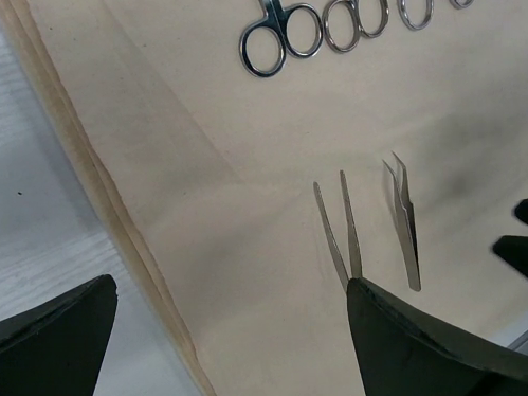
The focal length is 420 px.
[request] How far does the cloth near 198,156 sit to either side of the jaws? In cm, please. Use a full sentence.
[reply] The sideways correction needed to align the end effector with the cloth near 198,156 is 2.2 cm left.
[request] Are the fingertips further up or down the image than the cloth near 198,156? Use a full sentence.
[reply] In the image, the fingertips appear further down.
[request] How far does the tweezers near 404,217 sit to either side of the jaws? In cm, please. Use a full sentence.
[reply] The sideways correction needed to align the end effector with the tweezers near 404,217 is 12.0 cm right.
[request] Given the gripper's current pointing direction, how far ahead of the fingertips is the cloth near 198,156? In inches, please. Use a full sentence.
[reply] In the pointing direction, the distance still to close between the jaws and the cloth near 198,156 is 3.7 in.
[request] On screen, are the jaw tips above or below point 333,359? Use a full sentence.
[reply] In the image, the jaw tips are above point 333,359.
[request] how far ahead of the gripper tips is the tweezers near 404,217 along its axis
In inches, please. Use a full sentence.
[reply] Along the tool axis, the tweezers near 404,217 sits beyond the tool tip by 4.9 in.
